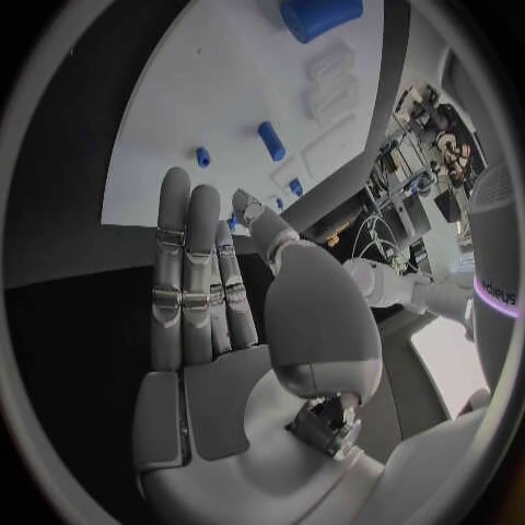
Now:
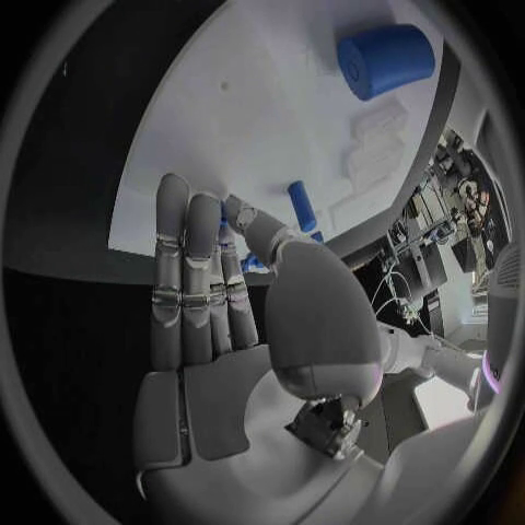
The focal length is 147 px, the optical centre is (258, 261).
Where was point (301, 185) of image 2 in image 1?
[269, 125]
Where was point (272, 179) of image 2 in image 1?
[244, 125]
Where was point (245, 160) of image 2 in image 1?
[219, 110]
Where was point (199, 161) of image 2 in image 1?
[182, 116]
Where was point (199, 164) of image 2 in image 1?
[182, 119]
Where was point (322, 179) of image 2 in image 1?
[288, 122]
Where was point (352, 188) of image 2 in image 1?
[319, 129]
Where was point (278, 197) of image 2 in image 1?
[251, 138]
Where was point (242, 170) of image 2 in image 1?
[217, 119]
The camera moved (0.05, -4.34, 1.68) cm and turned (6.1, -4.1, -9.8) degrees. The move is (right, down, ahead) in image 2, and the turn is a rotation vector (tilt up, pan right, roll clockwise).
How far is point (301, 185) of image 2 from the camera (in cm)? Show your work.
In image 1: (269, 125)
Lens distortion: too large to triangulate
Depth by eye ≈ 13.0 cm
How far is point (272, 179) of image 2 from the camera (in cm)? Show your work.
In image 1: (244, 125)
Lens distortion: too large to triangulate
Depth by eye ≈ 13.1 cm
